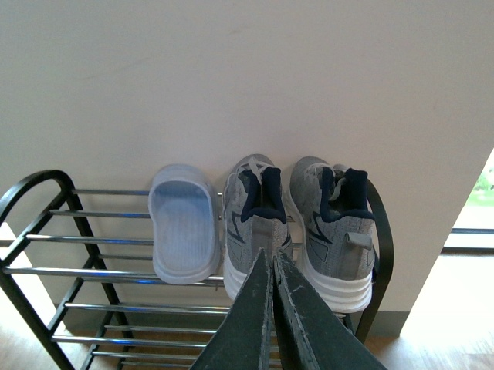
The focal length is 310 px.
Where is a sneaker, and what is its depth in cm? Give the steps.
Pixel: (326, 200)
Edge pixels: (323, 161), (346, 312)
Size in the image = sqrt((346 - 323)^2 + (312 - 161)^2) = 153 px
Actual size: about 18.3 cm
Distance = focal length * actual size / size in the image = 310 * 18.3 / 153 = 37.1 cm
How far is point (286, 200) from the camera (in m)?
0.482
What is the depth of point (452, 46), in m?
0.423
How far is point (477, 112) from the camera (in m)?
0.475
